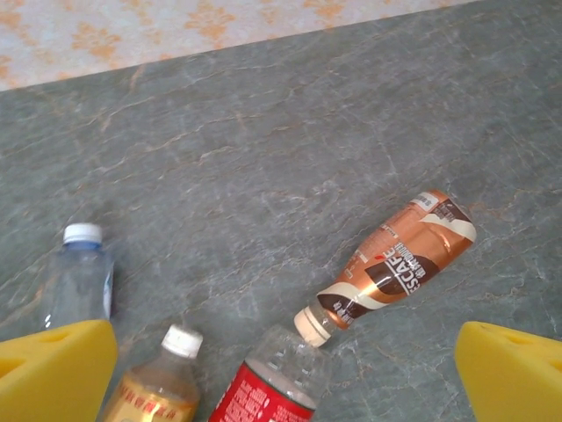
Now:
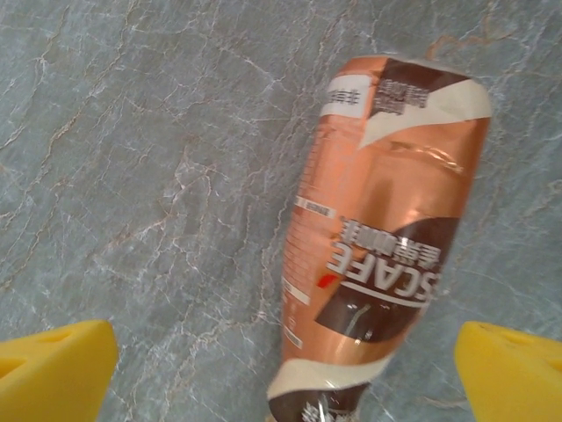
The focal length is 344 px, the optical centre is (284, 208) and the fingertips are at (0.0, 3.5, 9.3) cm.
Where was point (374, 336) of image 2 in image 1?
[384, 289]
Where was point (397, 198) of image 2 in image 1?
[422, 245]
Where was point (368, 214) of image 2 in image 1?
[409, 244]
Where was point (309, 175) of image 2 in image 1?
[394, 219]
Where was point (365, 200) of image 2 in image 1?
[411, 239]
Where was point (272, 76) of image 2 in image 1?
[395, 170]
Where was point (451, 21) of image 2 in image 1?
[488, 199]
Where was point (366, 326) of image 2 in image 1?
[384, 283]
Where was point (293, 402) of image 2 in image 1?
[331, 298]
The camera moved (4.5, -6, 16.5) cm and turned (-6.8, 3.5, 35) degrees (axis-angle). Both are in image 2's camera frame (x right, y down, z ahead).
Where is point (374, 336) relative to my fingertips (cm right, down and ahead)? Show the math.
Match in image 1: (384, 289)
Lens distortion: small
With the camera's turn undone = (384, 289) rotated by (6.8, -3.5, -35) degrees = (377, 185)
Shift in y = 185 - 336 = -151 px
Pixels from centre = 185 - 208 = -23 px
Depth = (focal length * move down - pixels from centre * move ahead) / shift = (344 * (-6) - (-23) * 16.5) / (-151) = (-2064 - (-379.5)) / (-151) = -1684.5 / (-151) = 11.2 cm
Right of the camera = (x - centre x) * depth / focal length = (374 - 284) * 11.2 / 344 = 2.9 cm
Down from the camera = (y - centre y) * depth / focal length = (336 - 208) * 11.2 / 344 = 4.2 cm
Offset = (right, down, depth) - fingertips = (2.9, 4.2, 11.2) - (0.0, 3.5, 9.3) = (2.9, 0.7, 1.9) cm
Between the fingers? maybe
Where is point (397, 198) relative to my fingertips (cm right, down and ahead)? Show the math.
Match in image 1: (422, 245)
Lens distortion: small
With the camera's turn undone = (422, 245) rotated by (6.8, -3.5, -35) degrees = (385, 128)
Shift in y = 128 - 198 = -70 px
Pixels from centre = 128 - 208 = -80 px
Depth = (focal length * move down - pixels from centre * move ahead) / shift = (344 * (-6) - (-80) * 16.5) / (-70) = (-2064 - (-1320)) / (-70) = -744 / (-70) = 10.6 cm
Right of the camera = (x - centre x) * depth / focal length = (397 - 284) * 10.6 / 344 = 3.5 cm
Down from the camera = (y - centre y) * depth / focal length = (198 - 208) * 10.6 / 344 = -0.3 cm
Offset = (right, down, depth) - fingertips = (3.5, -0.3, 10.6) - (0.0, 3.5, 9.3) = (3.5, -3.8, 1.3) cm
Between the fingers? no
